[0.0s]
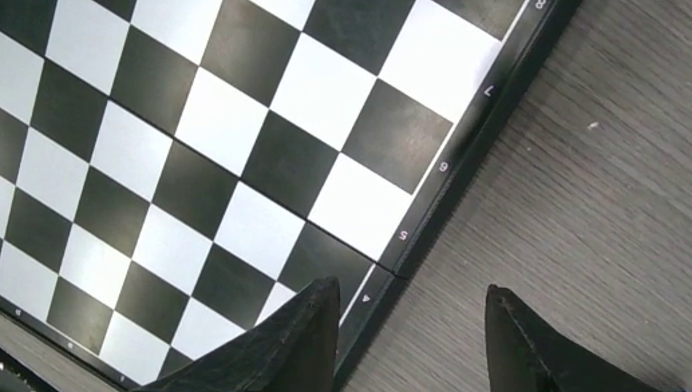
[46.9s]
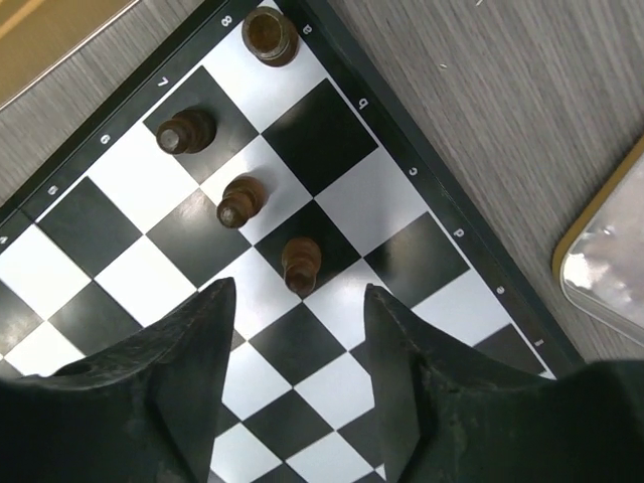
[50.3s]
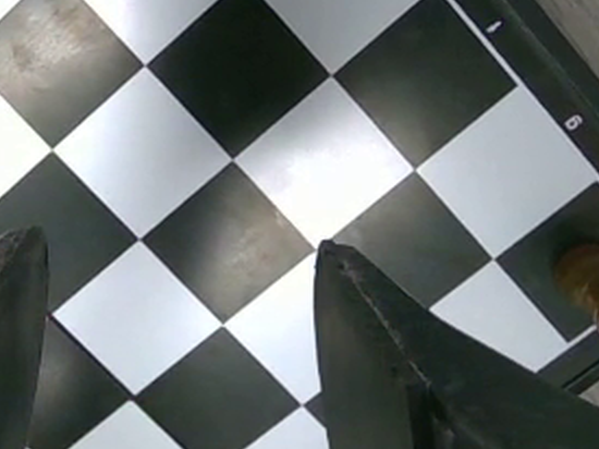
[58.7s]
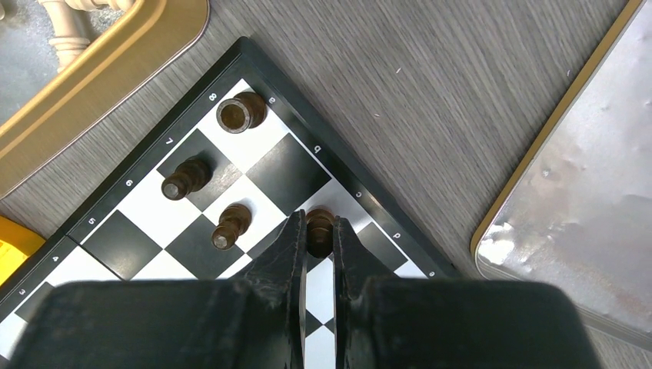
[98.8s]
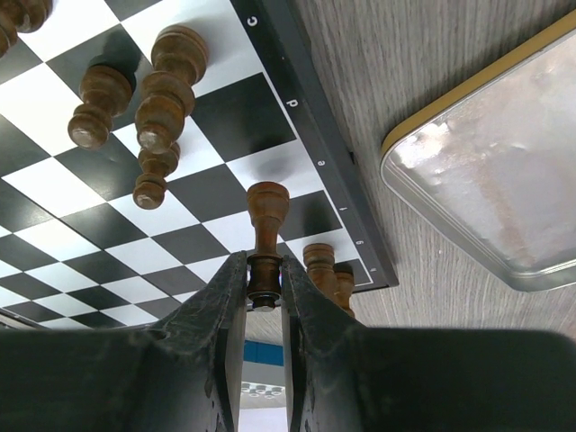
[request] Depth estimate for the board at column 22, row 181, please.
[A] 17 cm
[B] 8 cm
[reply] A
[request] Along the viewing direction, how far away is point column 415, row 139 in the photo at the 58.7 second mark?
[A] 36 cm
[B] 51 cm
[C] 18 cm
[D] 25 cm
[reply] C
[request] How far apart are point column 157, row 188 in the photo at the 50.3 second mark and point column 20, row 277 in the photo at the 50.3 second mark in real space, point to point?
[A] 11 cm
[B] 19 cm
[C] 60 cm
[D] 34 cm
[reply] A
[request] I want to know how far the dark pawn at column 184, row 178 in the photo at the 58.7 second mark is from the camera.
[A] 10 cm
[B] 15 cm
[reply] B
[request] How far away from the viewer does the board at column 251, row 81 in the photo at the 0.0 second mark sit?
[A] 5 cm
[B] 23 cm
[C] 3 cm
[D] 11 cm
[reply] B
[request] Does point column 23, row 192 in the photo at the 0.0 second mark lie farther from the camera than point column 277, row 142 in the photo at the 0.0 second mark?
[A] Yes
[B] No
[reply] A
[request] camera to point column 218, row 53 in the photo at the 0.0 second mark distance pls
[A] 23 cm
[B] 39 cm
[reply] A
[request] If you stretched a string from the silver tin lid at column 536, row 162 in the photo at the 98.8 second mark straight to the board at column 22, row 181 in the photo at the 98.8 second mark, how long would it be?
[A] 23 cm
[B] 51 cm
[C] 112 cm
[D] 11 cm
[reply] A
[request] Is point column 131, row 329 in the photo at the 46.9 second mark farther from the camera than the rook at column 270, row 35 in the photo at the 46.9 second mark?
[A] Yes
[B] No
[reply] A
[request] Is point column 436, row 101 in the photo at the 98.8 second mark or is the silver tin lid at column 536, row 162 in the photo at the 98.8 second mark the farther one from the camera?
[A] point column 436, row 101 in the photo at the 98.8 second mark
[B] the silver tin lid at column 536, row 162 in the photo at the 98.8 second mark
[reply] B
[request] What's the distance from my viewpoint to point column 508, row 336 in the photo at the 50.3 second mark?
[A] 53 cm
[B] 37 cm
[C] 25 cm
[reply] C
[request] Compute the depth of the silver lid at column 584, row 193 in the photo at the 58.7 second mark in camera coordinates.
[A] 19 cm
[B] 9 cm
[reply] A
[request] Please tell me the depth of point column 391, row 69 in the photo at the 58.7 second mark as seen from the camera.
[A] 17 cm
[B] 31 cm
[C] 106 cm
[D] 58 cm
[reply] A
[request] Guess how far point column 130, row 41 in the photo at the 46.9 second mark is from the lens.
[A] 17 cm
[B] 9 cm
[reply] A
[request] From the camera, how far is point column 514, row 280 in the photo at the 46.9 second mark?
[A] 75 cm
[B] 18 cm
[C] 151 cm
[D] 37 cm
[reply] B
